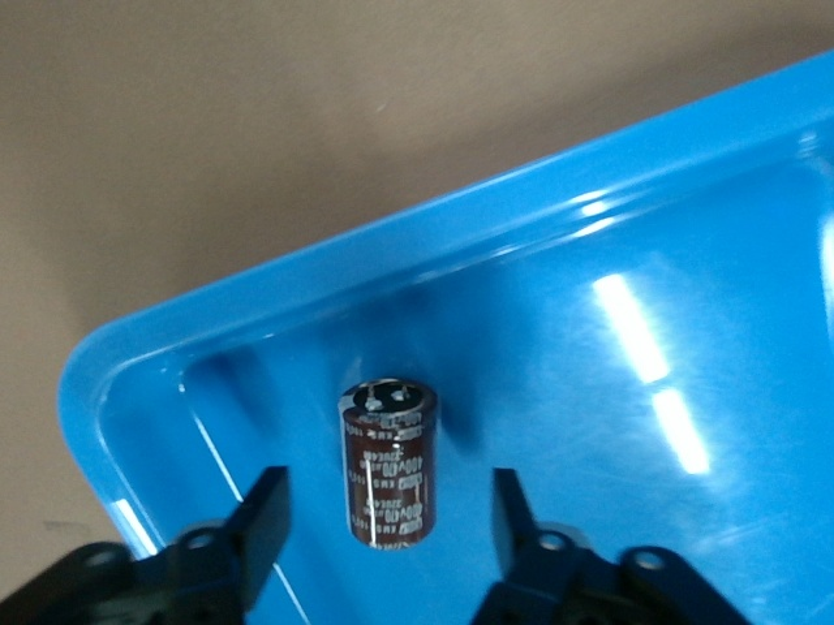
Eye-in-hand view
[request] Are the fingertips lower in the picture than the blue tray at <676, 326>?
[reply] Yes.
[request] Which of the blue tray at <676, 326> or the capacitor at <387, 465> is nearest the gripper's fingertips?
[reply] Looks like the capacitor.
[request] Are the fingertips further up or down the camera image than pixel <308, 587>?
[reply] The fingertips are further up in the camera image.
